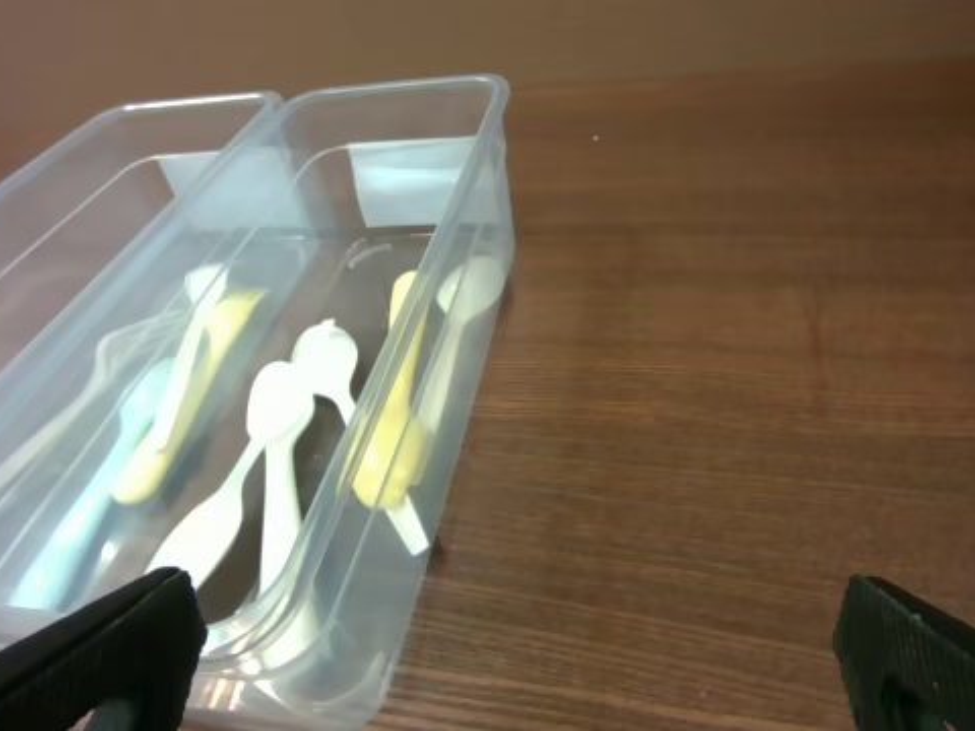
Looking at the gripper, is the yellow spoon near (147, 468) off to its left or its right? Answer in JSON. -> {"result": "left"}
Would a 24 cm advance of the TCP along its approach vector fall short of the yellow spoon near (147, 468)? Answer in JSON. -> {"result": false}
